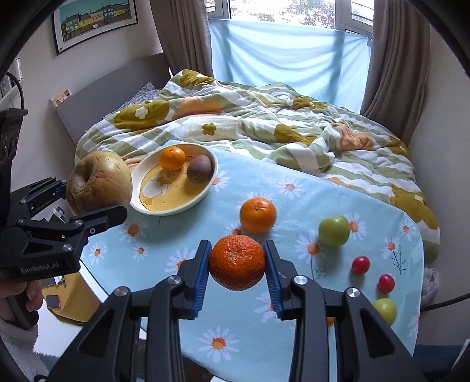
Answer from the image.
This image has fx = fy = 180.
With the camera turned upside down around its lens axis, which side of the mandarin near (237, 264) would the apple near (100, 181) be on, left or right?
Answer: right
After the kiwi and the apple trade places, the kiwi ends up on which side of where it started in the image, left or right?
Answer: left
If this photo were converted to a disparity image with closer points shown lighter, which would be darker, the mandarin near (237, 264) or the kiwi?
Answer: the kiwi
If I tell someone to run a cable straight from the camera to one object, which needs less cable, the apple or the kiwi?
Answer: the apple
